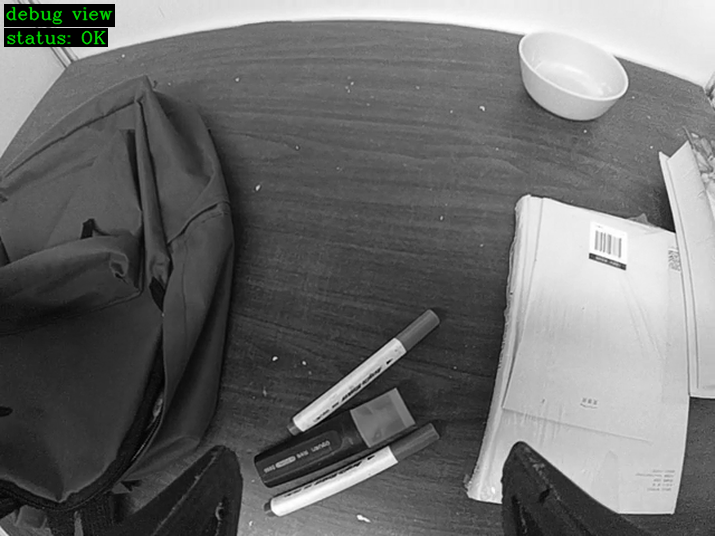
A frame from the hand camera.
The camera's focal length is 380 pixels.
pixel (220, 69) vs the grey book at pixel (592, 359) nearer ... grey book at pixel (592, 359)
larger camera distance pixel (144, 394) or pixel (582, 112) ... pixel (582, 112)
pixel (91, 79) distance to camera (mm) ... 479
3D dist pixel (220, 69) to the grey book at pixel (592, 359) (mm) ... 494
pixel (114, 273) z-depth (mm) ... 255
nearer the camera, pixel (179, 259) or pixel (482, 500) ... pixel (482, 500)
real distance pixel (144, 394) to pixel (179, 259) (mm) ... 105
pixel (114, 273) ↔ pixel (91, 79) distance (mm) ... 478
